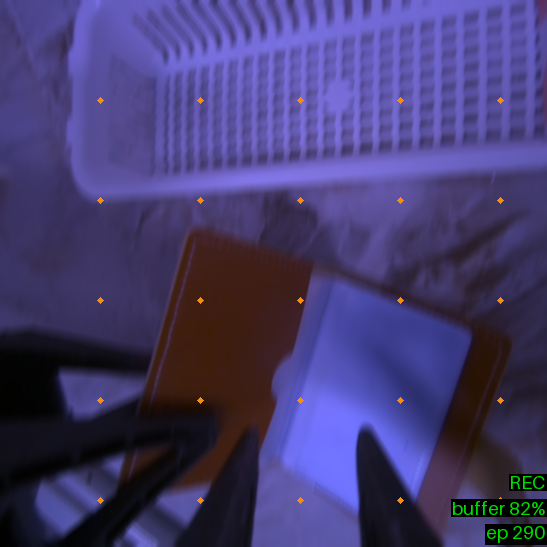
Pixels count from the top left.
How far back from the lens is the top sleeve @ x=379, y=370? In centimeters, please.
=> 14.1 cm
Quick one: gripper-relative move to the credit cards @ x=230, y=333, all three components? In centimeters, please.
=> 2.9 cm to the left, 1.1 cm up, 3.8 cm forward
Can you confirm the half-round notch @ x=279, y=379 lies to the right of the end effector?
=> no
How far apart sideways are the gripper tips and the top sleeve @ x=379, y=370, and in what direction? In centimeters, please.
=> 3.4 cm to the right
